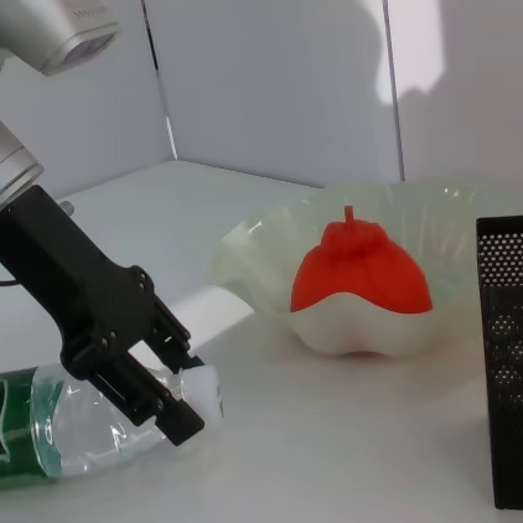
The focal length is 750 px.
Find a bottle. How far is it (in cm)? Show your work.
Pixel: (29, 426)
Opposite edges: (14, 374), (32, 483)
Apparent size = sqrt((32 - 14)**2 + (483 - 374)**2) = 110 px
Physical size ~ 5.6 cm
Distance from the camera = focal length * physical size / apparent size = 750 * 5.6 / 110 = 38.2 cm
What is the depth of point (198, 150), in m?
0.974
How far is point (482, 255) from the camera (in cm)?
35.5
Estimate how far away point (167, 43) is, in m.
0.943
